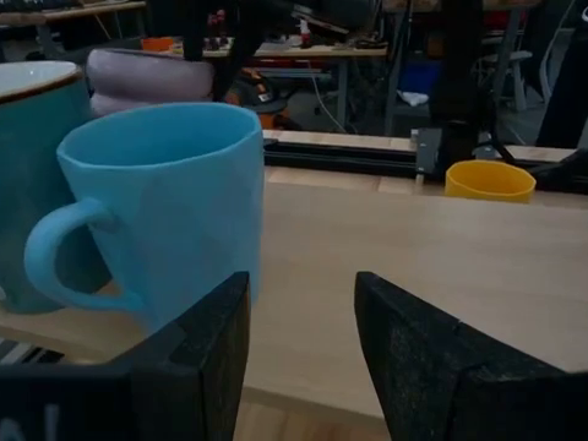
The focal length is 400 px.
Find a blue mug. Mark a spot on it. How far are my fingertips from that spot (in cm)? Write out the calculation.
Where the fingertips would meet: pixel (310, 294), depth ≈ 11.0 cm
Blue mug: pixel (174, 214), depth ≈ 15.5 cm
Ahead = object depth − fingertip depth = 15.5 − 11.0 = 4.5 cm
Right of the fingertips ≈ -4.9 cm
Down from the fingertips ≈ -2.3 cm
Total distance = √(ahead² + right² + down²) = √(4.5² + (-4.9)² + (-2.3)²) = 7.0 cm
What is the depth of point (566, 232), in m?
0.256
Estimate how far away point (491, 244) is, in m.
0.249
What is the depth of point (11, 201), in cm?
18.0
